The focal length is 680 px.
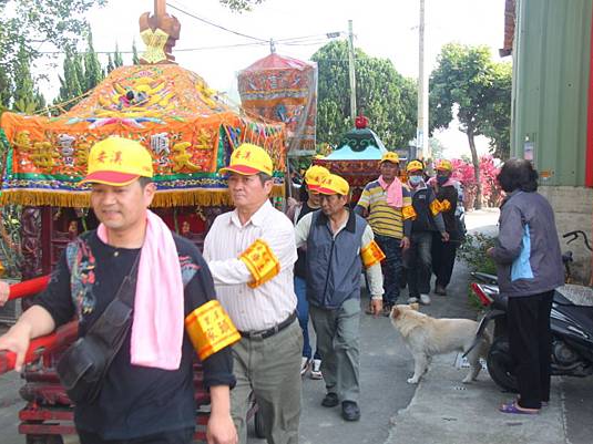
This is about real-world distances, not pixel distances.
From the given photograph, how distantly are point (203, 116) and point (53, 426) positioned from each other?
6.82 feet

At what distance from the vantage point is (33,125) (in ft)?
14.5

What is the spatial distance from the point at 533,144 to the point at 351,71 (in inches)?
886

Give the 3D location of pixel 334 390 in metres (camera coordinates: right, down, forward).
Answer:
(0.29, 1.31, 5.27)

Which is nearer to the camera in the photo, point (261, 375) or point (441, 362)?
point (261, 375)

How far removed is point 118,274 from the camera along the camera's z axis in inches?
90.4

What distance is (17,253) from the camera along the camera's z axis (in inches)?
330

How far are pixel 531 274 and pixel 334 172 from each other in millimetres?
5650

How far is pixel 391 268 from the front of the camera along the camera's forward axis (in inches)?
324

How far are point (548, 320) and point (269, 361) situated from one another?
2427 millimetres

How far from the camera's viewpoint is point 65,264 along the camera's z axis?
7.94 ft

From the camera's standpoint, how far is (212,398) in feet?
7.88

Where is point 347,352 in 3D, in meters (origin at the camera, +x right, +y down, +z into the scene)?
(0.37, 0.96, 4.95)

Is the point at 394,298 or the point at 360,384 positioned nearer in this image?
the point at 360,384

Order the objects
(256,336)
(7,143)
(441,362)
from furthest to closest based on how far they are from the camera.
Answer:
(441,362) → (7,143) → (256,336)

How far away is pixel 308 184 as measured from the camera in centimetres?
495

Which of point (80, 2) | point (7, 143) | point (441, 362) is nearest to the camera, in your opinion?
point (7, 143)

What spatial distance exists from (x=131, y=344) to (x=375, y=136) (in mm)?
8929

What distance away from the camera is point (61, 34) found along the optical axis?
1051cm

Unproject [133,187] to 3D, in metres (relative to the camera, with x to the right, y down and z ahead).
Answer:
(-0.56, -0.12, 2.32)

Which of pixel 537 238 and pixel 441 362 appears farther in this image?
pixel 441 362

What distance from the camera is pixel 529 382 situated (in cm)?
490

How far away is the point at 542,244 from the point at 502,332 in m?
1.06
